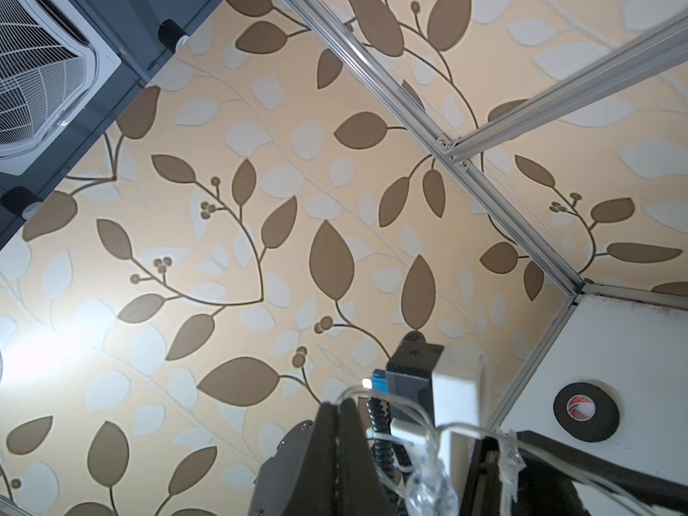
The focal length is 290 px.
Query: Am I right that pixel (446, 18) is closer to the camera than pixel (116, 260), or not? (Y/N)
Result: Y.
Query: Depth check: which is nearer the camera, pixel (235, 71) or pixel (554, 290)?
Result: Pixel (235, 71).
Query: Estimate the distance from the camera to pixel (320, 216). Roughly is fine.
Result: 599mm.
